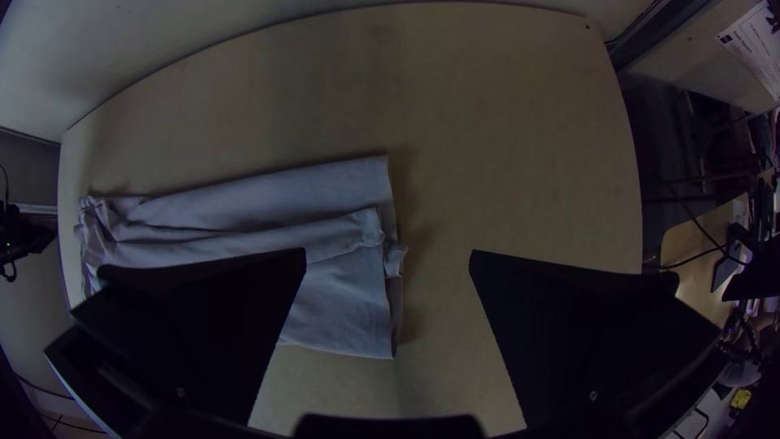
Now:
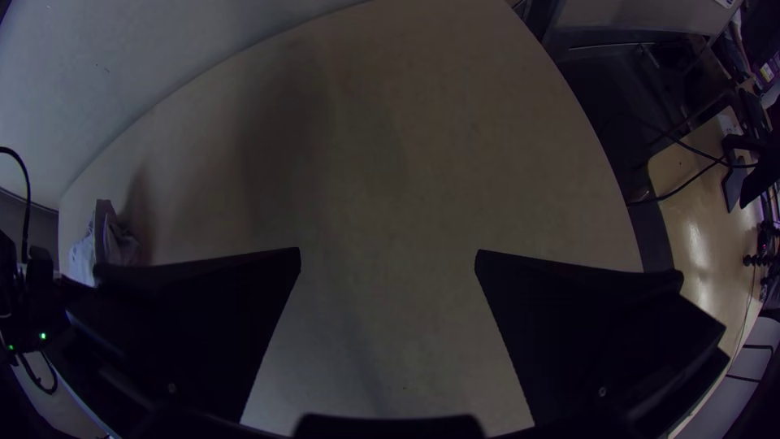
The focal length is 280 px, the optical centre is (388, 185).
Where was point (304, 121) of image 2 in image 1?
[387, 139]
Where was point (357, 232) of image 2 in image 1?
[427, 276]
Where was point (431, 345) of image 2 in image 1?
[463, 375]
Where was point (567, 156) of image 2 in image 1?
[615, 239]
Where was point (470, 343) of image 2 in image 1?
[492, 376]
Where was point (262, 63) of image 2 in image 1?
[337, 41]
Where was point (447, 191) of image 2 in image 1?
[516, 253]
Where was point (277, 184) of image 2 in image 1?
[347, 206]
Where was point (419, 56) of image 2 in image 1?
[522, 96]
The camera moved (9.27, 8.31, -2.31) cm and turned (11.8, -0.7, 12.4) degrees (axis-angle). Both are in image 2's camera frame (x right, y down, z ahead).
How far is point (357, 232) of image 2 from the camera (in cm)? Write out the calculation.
In image 1: (427, 276)
Lens distortion: small
Corrected for the turn = (427, 276) rotated by (-11.8, 0.7, -12.4) degrees = (461, 333)
Disparity in x = 461 - 357 = 104 px
Pixels from centre = 461 - 388 = 73 px
Depth = (focal length * move right - pixels from centre * move ahead) / disparity = (280 * 9.27 - 73 * (-2.31)) / 104 = (2595.6 - (-168.63)) / 104 = 2764.23 / 104 = 26.6 cm
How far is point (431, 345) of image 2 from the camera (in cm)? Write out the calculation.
In image 1: (463, 375)
Lens distortion: too large to triangulate
Estimated depth ~ 22.1 cm
